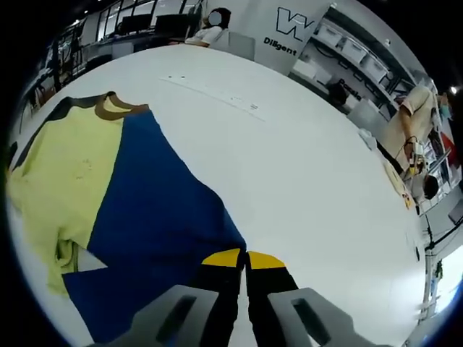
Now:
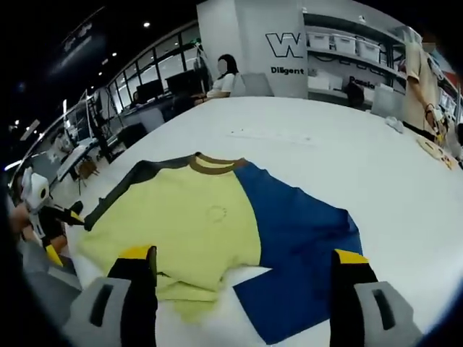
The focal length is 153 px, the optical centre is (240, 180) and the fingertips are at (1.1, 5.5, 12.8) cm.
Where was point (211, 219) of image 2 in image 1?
[75, 174]
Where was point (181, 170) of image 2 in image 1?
[86, 111]
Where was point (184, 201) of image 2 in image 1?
[67, 149]
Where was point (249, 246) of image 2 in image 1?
[85, 216]
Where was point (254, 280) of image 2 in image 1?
[85, 273]
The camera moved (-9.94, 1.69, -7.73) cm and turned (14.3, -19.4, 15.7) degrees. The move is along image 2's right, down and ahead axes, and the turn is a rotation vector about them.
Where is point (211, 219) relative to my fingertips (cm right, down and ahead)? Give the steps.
In image 1: (75, 174)
Lens distortion: too large to triangulate
Depth by eye ≈ 22.6 cm
Right of the camera ≈ -4.4 cm
Down from the camera ≈ 5.9 cm
From the fingertips = (right, down, depth) − fingertips = (-4.4, 5.9, 22.6) − (1.1, 5.5, 12.8) = (-5.5, 0.4, 9.8) cm
Would the fingertips close on that exact spot? no
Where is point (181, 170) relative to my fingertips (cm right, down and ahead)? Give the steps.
In image 1: (86, 111)
Lens distortion: too large to triangulate
Depth by eye ≈ 33.0 cm
Right of the camera ≈ -13.3 cm
Down from the camera ≈ -2.3 cm
From the fingertips = (right, down, depth) − fingertips = (-13.3, -2.3, 33.0) − (1.1, 5.5, 12.8) = (-14.4, -7.8, 20.2) cm
Would the fingertips close on that exact spot? no
